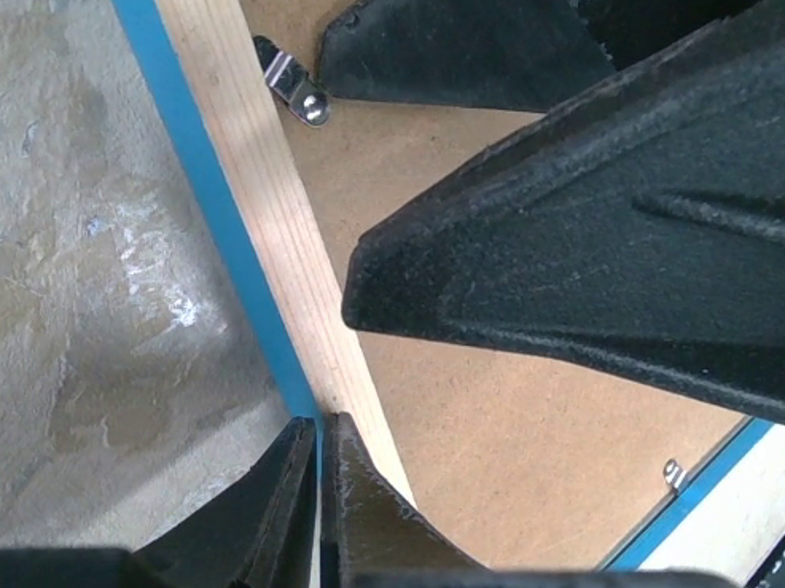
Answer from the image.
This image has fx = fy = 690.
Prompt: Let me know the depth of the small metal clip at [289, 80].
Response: 137 mm or so.

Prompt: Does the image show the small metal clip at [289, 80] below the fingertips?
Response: No.

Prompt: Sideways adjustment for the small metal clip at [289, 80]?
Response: 6 mm to the left, approximately.

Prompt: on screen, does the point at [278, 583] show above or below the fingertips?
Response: The point at [278, 583] appears below the fingertips in the photo.

